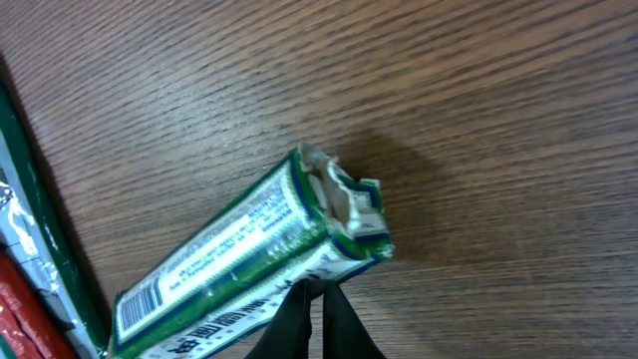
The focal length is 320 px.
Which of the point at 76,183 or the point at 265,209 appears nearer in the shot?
the point at 265,209

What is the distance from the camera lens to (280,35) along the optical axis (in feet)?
0.335

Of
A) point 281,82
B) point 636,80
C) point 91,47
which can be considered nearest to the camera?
point 636,80

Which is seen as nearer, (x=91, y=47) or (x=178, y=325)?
(x=178, y=325)

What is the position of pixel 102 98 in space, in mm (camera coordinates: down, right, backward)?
(-33, -88, -132)

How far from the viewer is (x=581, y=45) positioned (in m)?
0.078

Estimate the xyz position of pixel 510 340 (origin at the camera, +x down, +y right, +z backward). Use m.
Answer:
(0.050, 0.060, -0.098)

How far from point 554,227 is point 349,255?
0.059 metres

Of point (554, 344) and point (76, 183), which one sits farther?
point (76, 183)

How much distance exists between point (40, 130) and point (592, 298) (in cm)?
22.0

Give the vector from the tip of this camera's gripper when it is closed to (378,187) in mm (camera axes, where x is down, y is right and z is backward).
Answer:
(-32, 19, -4)

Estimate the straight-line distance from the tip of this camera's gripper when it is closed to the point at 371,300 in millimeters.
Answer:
26

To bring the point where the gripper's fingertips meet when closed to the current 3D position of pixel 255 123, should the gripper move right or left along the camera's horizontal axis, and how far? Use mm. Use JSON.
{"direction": "left", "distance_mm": 21}

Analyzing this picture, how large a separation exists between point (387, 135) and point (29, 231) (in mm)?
166

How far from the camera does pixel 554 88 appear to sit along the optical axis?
0.082 meters

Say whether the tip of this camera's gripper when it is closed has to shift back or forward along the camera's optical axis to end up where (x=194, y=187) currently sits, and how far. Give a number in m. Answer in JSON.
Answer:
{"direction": "forward", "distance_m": 0.031}

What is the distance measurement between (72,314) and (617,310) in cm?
20.9

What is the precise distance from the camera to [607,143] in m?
0.080

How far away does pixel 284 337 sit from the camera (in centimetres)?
6.2

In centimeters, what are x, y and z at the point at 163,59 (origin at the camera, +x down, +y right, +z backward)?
(-4.4, -5.6, -11.8)

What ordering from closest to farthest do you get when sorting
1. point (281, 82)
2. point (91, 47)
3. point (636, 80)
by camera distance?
point (636, 80) < point (281, 82) < point (91, 47)

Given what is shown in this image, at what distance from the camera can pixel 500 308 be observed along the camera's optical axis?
9.7cm

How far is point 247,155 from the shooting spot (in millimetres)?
115

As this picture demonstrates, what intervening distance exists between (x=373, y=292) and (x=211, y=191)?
7.0cm

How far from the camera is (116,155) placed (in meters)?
0.136

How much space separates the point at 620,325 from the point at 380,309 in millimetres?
65

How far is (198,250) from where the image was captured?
0.314 ft
